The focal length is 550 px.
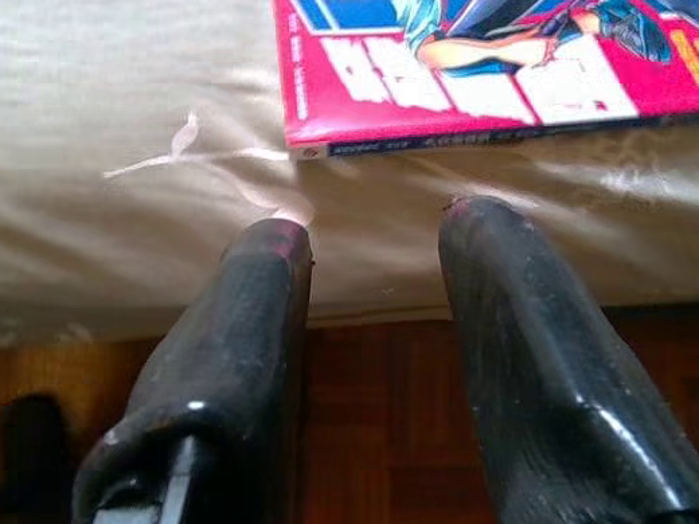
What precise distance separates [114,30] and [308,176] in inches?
4.36

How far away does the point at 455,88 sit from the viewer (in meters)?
0.257

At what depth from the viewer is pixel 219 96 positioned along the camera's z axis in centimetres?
25.5

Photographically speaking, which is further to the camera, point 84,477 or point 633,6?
point 633,6

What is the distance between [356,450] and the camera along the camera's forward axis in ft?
2.983

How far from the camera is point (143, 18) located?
254mm

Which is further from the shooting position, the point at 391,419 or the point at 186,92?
the point at 391,419

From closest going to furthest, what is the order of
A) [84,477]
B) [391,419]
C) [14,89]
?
[84,477] → [14,89] → [391,419]

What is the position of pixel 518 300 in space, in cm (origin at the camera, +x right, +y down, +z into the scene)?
(2.0, 0.5, 6.5)

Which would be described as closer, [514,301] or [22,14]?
[514,301]

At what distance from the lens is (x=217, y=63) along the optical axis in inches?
10.01

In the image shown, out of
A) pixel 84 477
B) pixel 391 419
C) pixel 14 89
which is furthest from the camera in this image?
pixel 391 419

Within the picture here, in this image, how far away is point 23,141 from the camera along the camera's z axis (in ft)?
0.834

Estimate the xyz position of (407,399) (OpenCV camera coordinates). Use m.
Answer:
(0.098, 0.236, 0.922)

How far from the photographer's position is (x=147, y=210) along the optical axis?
0.900ft

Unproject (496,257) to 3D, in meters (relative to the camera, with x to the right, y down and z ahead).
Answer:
(0.020, -0.001, 0.073)

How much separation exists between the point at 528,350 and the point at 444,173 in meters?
0.218

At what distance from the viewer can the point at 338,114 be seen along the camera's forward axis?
253mm

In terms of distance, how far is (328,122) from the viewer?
0.253m

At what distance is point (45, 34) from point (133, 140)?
0.060m

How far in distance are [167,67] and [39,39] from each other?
0.058m

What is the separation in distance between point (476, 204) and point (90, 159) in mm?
227
